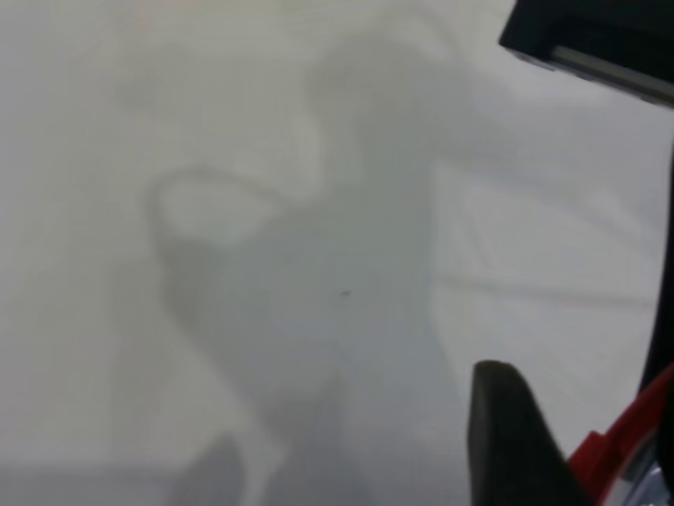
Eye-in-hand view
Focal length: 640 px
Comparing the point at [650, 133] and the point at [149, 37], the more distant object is the point at [650, 133].
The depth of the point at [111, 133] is 0.247 m.
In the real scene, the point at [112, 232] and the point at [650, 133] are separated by 0.310 m, point to point.
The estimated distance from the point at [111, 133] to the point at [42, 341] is 0.082 m.
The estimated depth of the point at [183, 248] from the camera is 0.245 m.
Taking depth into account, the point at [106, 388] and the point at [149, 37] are 0.143 m apart.
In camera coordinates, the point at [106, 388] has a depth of 0.218 m.
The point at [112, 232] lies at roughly 0.236 m from the camera.
